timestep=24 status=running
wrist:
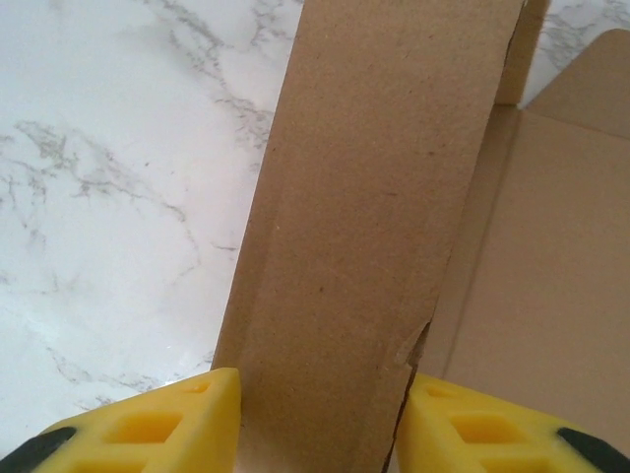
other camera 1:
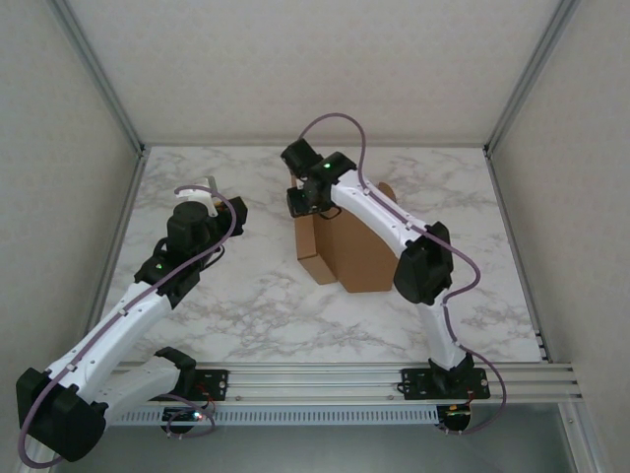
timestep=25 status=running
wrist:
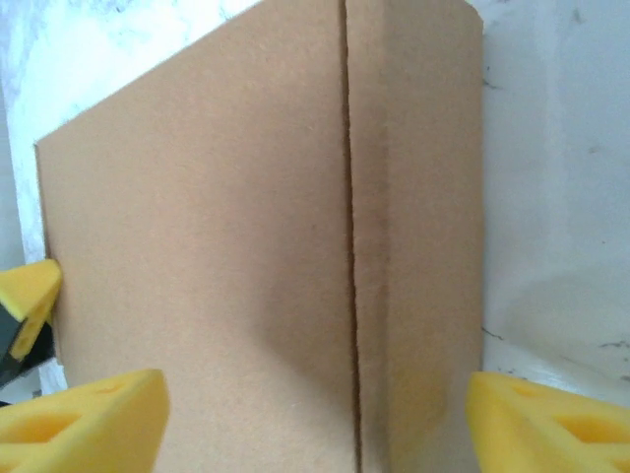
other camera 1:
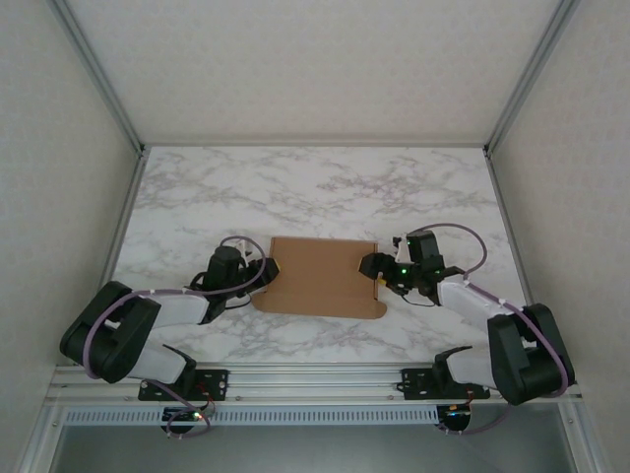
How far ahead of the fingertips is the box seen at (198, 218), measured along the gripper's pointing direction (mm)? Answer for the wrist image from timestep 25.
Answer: 40 millimetres
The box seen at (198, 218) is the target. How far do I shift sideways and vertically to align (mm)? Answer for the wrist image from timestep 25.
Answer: left by 36 millimetres and up by 29 millimetres
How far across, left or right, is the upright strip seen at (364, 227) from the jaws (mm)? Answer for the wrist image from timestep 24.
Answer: right by 10 millimetres
